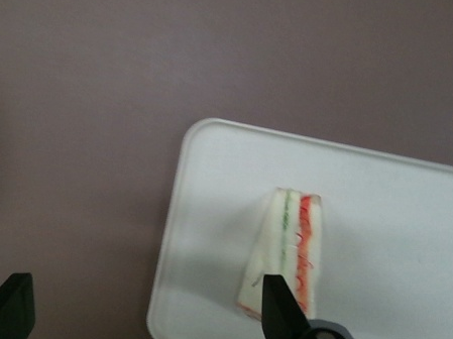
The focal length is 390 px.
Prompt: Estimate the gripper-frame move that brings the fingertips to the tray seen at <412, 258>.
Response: Right 0.262 metres, then down 0.102 metres, then forward 0.239 metres.

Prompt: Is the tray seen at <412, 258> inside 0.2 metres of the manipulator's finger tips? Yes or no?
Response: No.

